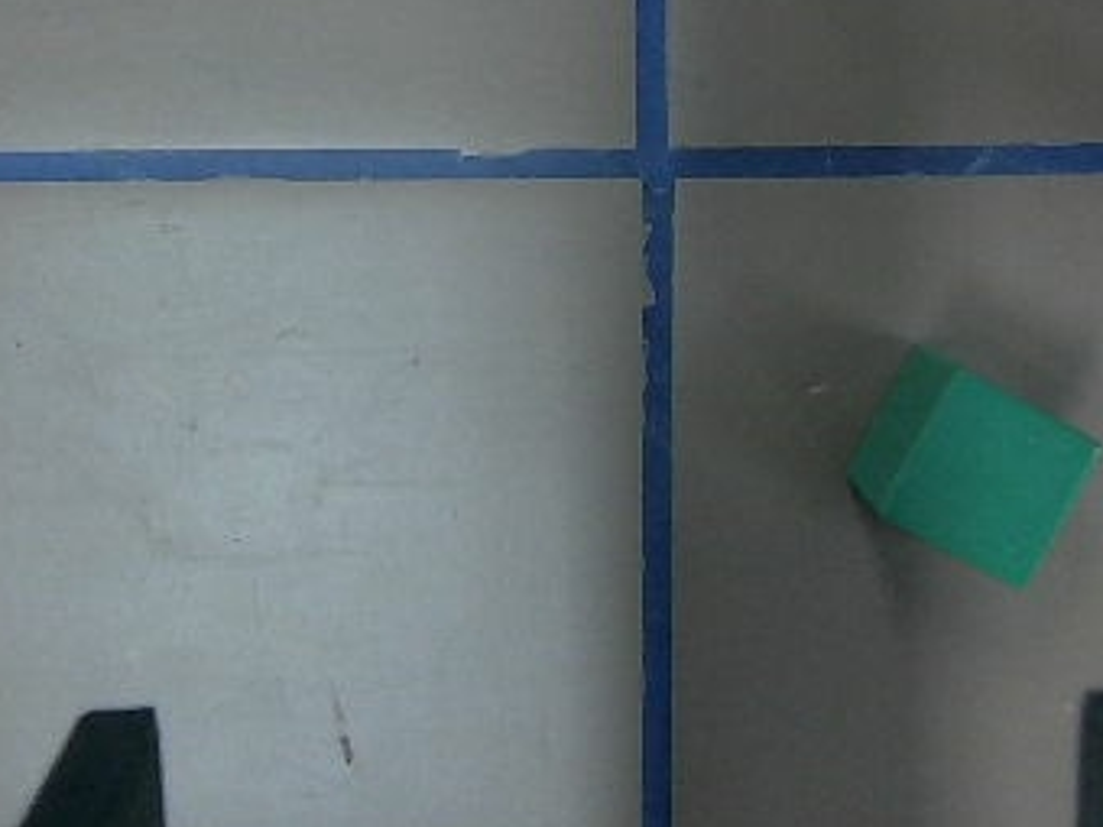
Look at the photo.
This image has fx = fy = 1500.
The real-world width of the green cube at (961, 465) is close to 0.061 m.
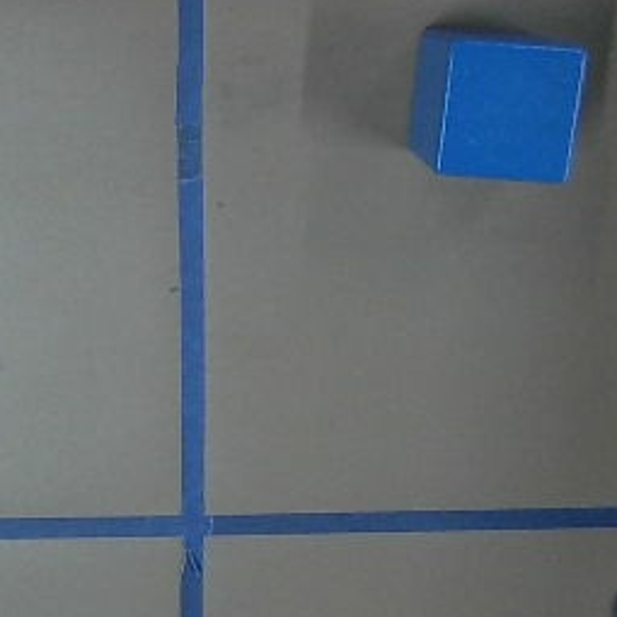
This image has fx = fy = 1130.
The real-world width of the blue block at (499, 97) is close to 0.061 m.
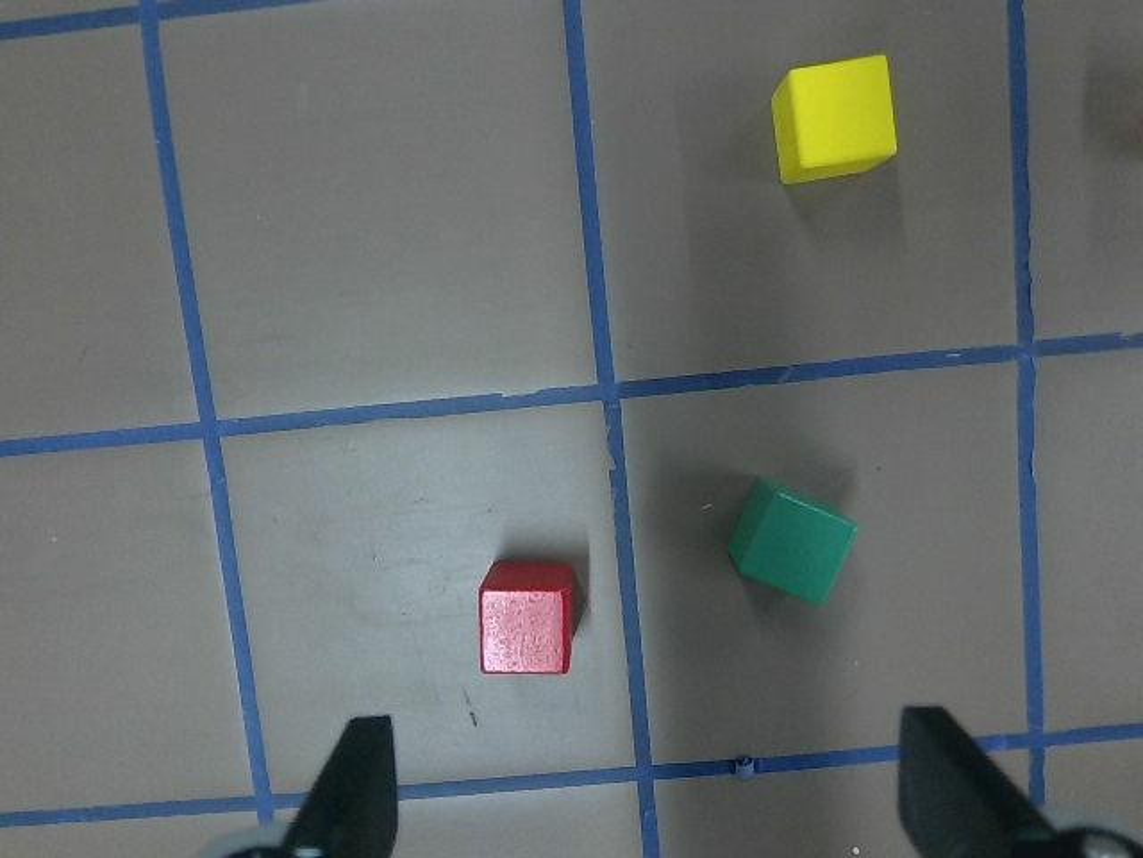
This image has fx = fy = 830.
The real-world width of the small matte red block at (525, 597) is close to 0.050 m.
